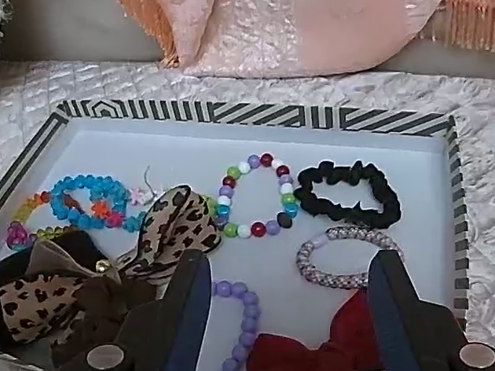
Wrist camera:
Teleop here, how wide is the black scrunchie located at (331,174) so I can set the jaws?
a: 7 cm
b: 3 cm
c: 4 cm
a
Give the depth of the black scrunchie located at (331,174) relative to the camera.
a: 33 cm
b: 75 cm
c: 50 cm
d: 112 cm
a
